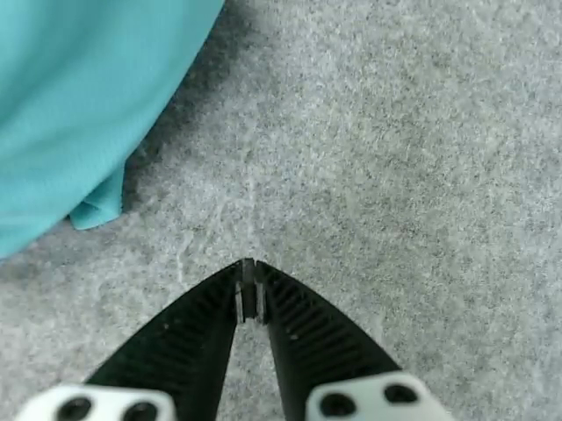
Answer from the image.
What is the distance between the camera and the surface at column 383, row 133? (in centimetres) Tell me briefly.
Roughly 17.4 centimeters from the viewpoint.

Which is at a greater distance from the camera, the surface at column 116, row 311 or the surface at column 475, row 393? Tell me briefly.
The surface at column 475, row 393, by depth.

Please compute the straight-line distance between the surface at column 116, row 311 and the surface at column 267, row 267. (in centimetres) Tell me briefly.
My estimate is 6.5 centimeters.

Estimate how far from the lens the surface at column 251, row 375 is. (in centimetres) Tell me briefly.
16.1 centimeters.

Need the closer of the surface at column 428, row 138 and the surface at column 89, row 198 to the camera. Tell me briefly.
Going with the surface at column 89, row 198.

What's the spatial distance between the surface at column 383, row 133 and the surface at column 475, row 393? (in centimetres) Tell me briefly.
Looks like 12.3 centimeters.

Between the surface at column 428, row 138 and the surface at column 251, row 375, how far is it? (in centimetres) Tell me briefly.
Around 12.7 centimeters.

